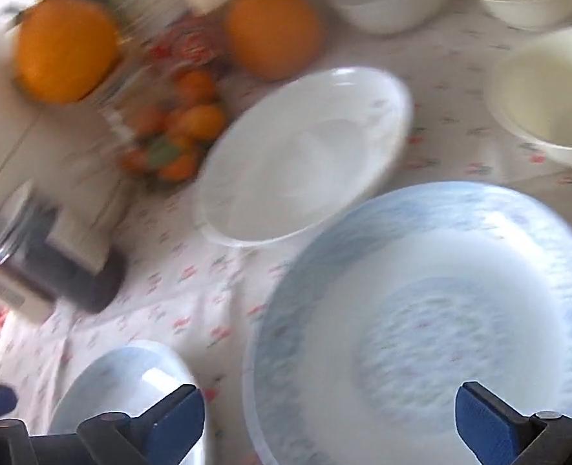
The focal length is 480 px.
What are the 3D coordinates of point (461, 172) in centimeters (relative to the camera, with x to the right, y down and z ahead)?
(10.7, -3.8, 28.3)

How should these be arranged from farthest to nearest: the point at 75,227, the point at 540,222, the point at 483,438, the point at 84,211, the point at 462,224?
1. the point at 84,211
2. the point at 75,227
3. the point at 462,224
4. the point at 540,222
5. the point at 483,438

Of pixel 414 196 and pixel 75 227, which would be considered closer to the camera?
pixel 414 196

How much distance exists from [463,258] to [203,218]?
0.630 ft

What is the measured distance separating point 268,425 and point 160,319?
0.155m

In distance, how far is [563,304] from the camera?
187mm

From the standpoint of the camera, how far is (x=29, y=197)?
355 mm

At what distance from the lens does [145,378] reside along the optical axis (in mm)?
310

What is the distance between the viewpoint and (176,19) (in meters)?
0.461

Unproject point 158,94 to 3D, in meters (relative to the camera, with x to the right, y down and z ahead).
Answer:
(-0.118, -0.127, 0.422)

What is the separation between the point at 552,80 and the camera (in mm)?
260

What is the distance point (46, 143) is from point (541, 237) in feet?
1.344

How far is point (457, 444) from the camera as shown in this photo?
0.185 m

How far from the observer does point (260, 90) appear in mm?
477

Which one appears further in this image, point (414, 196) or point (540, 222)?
point (414, 196)

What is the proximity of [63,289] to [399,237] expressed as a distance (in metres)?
0.294

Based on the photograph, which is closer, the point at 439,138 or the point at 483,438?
the point at 483,438

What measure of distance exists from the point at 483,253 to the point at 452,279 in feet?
0.070

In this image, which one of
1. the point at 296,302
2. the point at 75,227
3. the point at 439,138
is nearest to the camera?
the point at 296,302

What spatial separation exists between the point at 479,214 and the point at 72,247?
31.7 centimetres

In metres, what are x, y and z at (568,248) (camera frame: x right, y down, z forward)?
(0.123, 0.005, 0.186)

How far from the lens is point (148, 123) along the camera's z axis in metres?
0.428

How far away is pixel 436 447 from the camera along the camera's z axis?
0.623 feet
